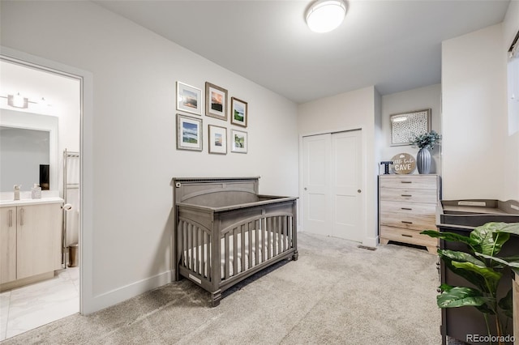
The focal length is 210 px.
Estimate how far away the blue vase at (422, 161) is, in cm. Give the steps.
Edges: (423, 147), (423, 174)
Actual size ≈ 40.5 cm
Size in the image = 174 − 147 = 27 px
Distance = focal length × actual size / size in the image = 210 × 40.5 / 27 = 315.0 cm
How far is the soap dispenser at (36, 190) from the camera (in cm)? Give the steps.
Edges: (35, 183), (35, 199)
Actual size ≈ 18.3 cm
Size in the image = 199 − 183 = 16 px
Distance = focal length × actual size / size in the image = 210 × 18.3 / 16 = 240.2 cm
